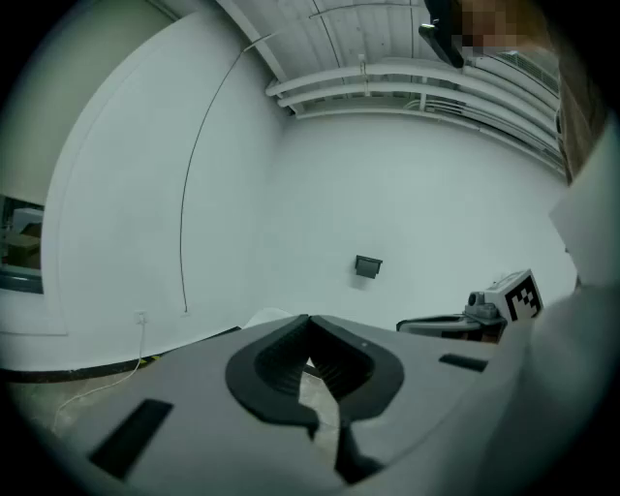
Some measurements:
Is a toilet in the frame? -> no
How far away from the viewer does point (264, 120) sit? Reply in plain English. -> Depth: 1.25 metres.
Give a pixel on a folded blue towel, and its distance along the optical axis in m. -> I don't see the folded blue towel anywhere in the frame.
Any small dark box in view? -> yes
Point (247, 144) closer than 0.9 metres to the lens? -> no
